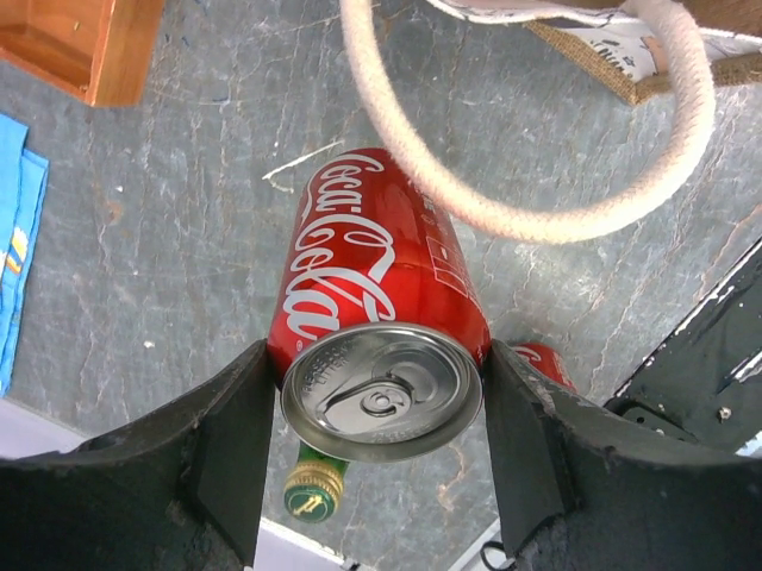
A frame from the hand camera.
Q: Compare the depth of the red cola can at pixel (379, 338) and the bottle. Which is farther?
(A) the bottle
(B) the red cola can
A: (A) the bottle
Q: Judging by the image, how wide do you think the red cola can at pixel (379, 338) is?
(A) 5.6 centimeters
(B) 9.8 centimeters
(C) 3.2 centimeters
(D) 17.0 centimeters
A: (A) 5.6 centimeters
